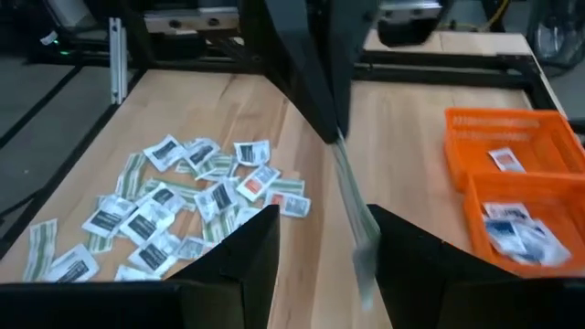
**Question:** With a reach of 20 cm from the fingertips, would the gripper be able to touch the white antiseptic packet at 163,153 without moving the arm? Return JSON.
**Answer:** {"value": false}

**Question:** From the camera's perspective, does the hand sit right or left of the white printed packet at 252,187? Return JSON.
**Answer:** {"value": "right"}

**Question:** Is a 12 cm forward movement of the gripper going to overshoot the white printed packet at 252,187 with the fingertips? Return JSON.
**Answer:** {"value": false}

